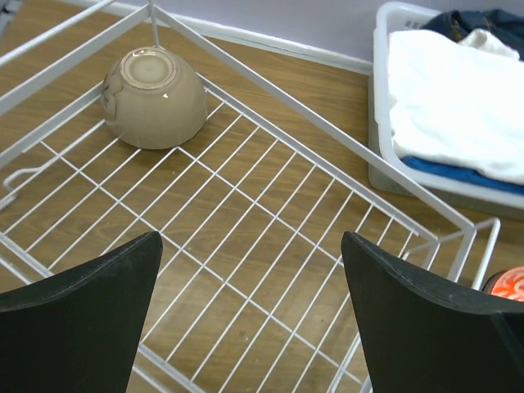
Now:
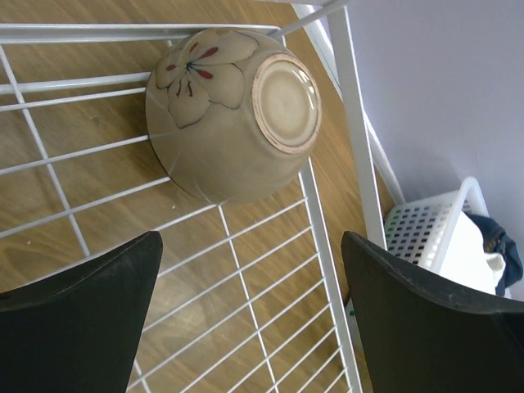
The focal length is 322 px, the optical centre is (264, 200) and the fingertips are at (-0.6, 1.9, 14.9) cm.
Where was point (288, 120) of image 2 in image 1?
[155, 74]
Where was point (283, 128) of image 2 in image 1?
[154, 79]
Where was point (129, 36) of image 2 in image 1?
[81, 107]
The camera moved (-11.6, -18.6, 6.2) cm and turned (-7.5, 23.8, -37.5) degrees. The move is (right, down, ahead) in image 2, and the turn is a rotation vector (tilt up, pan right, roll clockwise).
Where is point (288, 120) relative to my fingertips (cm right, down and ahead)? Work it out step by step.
In image 1: (155, 74)
Lens distortion: small
With the camera's turn undone = (155, 74) rotated by (7.5, -23.8, 37.5) degrees = (125, -110)
Shift in y = -110 - 120 = -230 px
Pixels from centre = -110 - 200 = -310 px
Depth = (focal length * move down - pixels from centre * move ahead) / shift = (322 * (-18.6) - (-310) * 6.2) / (-230) = (-5989.2 - (-1922)) / (-230) = -4067.2 / (-230) = 17.7 cm
Right of the camera = (x - centre x) * depth / focal length = (288 - 264) * 17.7 / 322 = 1.3 cm
Down from the camera = (y - centre y) * depth / focal length = (120 - 200) * 17.7 / 322 = -4.4 cm
Offset = (right, down, depth) - fingertips = (1.3, -4.4, 17.7) - (-0.6, 1.9, 14.9) = (1.9, -6.3, 2.8) cm
Between the fingers? no
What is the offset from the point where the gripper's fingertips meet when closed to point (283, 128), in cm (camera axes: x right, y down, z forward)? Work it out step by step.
In image 1: (154, 79)
Lens distortion: small
With the camera's turn undone = (154, 79) rotated by (7.5, -23.8, 37.5) degrees = (120, -107)
Shift in y = -107 - 128 = -235 px
Pixels from centre = -107 - 200 = -307 px
Depth = (focal length * move down - pixels from centre * move ahead) / shift = (322 * (-18.6) - (-307) * 6.2) / (-235) = (-5989.2 - (-1903.4)) / (-235) = -4085.8 / (-235) = 17.4 cm
Right of the camera = (x - centre x) * depth / focal length = (283 - 264) * 17.4 / 322 = 1.0 cm
Down from the camera = (y - centre y) * depth / focal length = (128 - 200) * 17.4 / 322 = -3.9 cm
Offset = (right, down, depth) - fingertips = (1.0, -3.9, 17.4) - (-0.6, 1.9, 14.9) = (1.6, -5.8, 2.5) cm
Between the fingers? no
